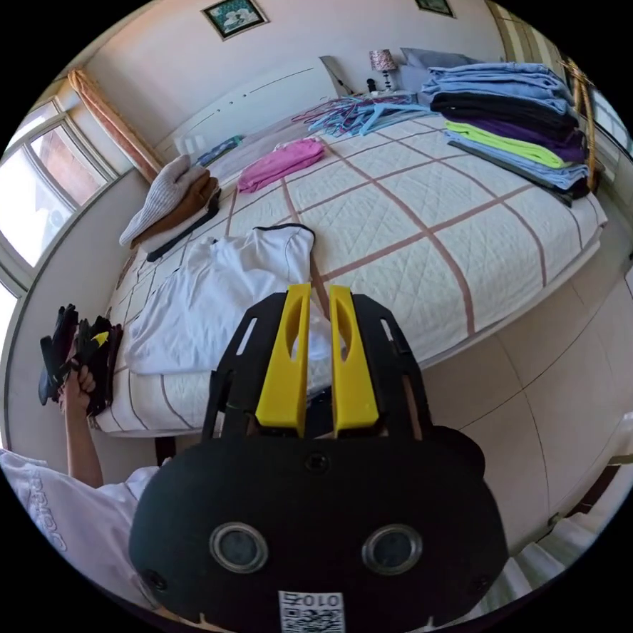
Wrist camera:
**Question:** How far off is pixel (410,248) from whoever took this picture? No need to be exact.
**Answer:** 28 cm.

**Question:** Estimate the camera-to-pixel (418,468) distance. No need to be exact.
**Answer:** 4 cm.

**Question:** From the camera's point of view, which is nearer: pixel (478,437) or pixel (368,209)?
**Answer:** Pixel (368,209).

